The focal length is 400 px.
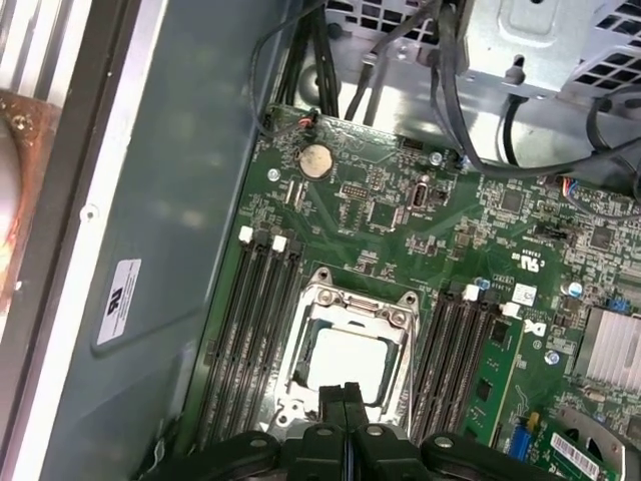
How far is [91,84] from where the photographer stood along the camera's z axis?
0.099 m

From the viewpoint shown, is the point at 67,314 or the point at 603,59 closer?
the point at 67,314

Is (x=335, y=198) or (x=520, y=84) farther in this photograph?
(x=335, y=198)

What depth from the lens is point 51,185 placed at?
0.099 meters

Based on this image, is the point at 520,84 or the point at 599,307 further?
the point at 599,307

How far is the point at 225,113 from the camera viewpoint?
0.639ft

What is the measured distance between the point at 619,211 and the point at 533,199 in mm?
53

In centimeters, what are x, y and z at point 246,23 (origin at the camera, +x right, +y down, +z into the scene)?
(-3.4, -10.6, 18.9)

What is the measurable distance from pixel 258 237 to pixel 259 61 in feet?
0.325

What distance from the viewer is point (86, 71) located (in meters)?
0.099

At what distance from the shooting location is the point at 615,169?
0.246 meters

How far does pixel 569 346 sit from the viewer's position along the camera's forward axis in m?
0.241

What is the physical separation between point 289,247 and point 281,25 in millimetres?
126

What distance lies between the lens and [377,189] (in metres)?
0.247

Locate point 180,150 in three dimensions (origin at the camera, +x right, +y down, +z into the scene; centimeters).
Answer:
(-5.5, -3.7, 15.8)

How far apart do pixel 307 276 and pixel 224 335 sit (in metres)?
0.063

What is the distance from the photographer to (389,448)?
0.100 metres
